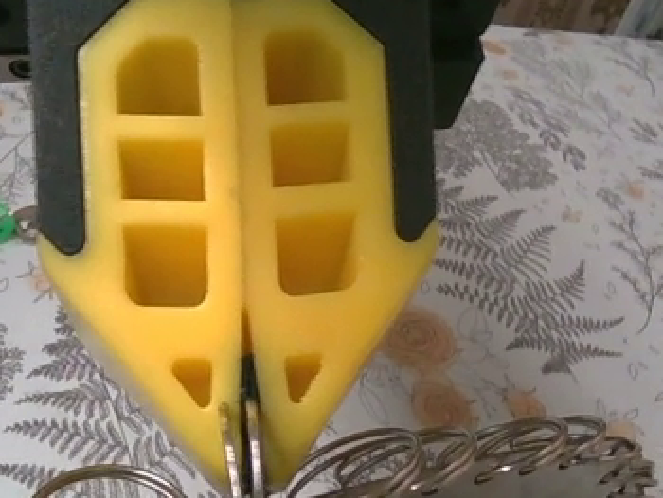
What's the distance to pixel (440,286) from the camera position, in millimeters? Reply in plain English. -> The distance from the camera to pixel (440,286) is 383 mm.
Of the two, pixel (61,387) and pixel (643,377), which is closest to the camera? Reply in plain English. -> Of pixel (61,387) and pixel (643,377), the one in front from the camera's view is pixel (61,387).
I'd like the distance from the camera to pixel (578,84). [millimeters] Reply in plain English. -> The picture puts pixel (578,84) at a depth of 605 mm.
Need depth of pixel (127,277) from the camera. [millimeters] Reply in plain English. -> From the look of it, pixel (127,277) is 92 mm from the camera.
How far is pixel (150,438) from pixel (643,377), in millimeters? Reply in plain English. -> From pixel (150,438) to pixel (643,377) it is 236 mm.
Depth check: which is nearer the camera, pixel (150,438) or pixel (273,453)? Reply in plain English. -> Of pixel (150,438) and pixel (273,453), nearest the camera position is pixel (273,453).
